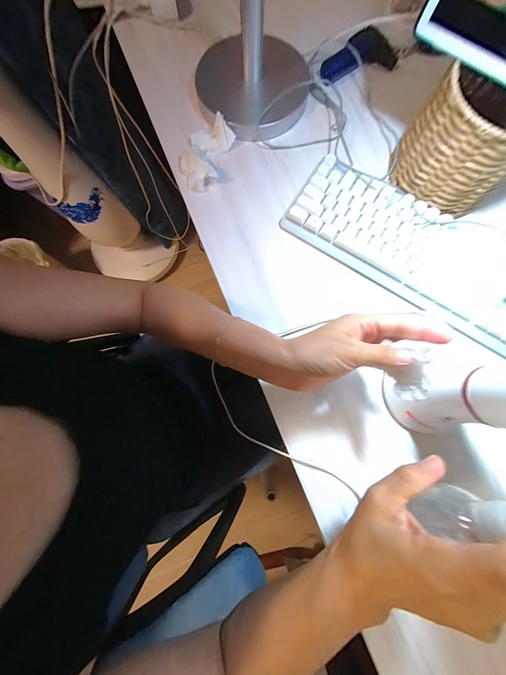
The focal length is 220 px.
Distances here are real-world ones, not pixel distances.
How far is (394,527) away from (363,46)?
63.1 centimetres

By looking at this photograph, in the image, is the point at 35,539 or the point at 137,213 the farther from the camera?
the point at 137,213

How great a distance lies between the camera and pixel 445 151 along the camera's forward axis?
0.265 metres

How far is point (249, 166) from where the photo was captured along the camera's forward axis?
1.143 feet

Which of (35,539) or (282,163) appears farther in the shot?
(282,163)

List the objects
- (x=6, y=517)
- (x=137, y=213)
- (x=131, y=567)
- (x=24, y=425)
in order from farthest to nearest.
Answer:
(x=137, y=213)
(x=131, y=567)
(x=24, y=425)
(x=6, y=517)

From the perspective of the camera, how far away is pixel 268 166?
0.347 meters

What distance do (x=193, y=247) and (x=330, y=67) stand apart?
0.876 metres

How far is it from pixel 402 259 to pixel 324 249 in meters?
0.104

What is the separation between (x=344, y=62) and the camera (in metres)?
0.359

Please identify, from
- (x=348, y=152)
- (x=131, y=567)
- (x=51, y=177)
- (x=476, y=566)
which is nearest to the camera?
(x=476, y=566)

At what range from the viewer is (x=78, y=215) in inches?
30.93

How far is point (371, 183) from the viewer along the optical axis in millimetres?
317

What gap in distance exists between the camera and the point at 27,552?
0.476 ft

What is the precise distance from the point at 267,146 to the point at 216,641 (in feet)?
2.056

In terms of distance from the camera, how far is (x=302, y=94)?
354mm

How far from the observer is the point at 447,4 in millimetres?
229

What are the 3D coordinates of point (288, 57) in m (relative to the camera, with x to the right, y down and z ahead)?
(0.061, -0.474, 0.380)

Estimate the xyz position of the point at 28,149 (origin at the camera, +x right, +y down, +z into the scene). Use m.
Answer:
(-0.594, -0.499, 0.594)

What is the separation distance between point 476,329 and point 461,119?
23.9cm

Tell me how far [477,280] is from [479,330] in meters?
0.067

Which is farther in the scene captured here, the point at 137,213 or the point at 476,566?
the point at 137,213

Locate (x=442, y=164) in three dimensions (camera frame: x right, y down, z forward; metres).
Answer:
(0.233, -0.213, 0.276)
